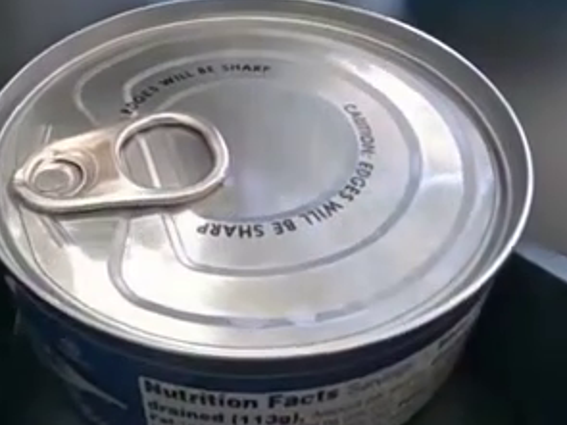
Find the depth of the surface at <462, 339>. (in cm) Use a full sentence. In this image, the depth of the surface at <462, 339> is roughly 9.9 centimetres.
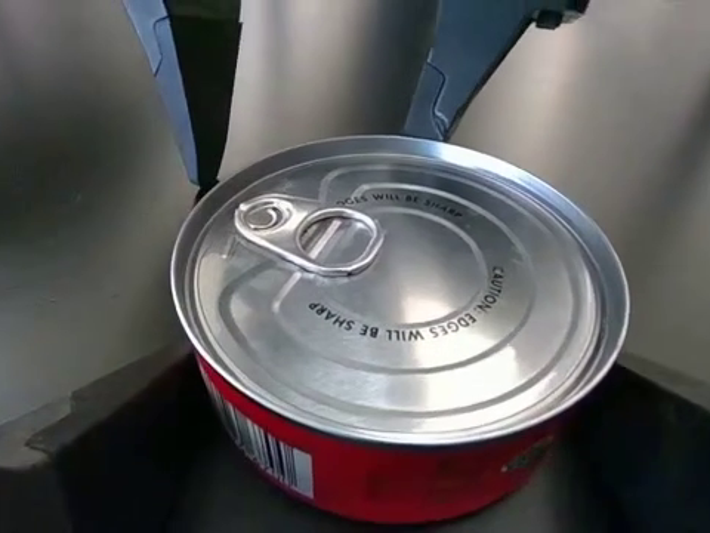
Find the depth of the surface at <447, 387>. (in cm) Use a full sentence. In this image, the depth of the surface at <447, 387> is roughly 7.5 centimetres.
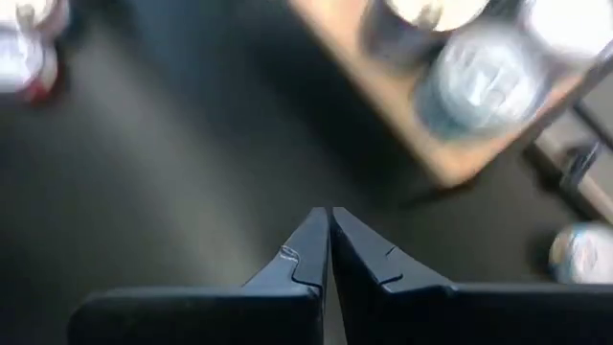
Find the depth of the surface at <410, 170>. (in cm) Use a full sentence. In this image, the depth of the surface at <410, 170> is roughly 44.2 centimetres.
